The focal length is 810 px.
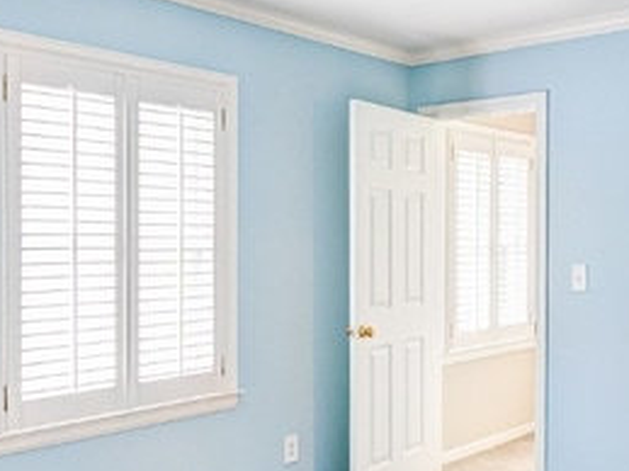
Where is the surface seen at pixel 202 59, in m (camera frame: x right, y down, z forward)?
(-0.45, -0.74, 3.66)

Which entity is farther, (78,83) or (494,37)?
(494,37)

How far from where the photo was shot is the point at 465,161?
4965 mm

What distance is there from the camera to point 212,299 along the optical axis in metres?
3.65

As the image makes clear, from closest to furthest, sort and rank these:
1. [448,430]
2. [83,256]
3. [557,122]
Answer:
[83,256] → [557,122] → [448,430]

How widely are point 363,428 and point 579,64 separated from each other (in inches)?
80.2

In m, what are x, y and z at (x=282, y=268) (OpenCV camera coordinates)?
(-0.13, 0.16, 3.93)

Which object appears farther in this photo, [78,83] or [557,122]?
[557,122]

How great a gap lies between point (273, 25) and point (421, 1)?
0.72 metres

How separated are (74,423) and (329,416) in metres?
1.35

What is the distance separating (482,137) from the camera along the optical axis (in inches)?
199

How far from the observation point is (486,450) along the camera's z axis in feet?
16.6

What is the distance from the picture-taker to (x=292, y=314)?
3971mm

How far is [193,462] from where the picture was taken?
3587 mm

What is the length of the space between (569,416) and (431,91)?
193cm

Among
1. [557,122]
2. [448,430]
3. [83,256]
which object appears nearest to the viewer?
[83,256]

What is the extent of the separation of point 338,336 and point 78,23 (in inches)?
73.4

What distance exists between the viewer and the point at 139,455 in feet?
11.2

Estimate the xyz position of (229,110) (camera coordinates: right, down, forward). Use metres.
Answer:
(-0.35, -0.54, 3.72)

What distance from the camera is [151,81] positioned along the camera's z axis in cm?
345

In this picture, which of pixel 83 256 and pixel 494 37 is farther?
pixel 494 37

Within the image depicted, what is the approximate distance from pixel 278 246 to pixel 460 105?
1275mm

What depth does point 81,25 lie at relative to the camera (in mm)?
3297
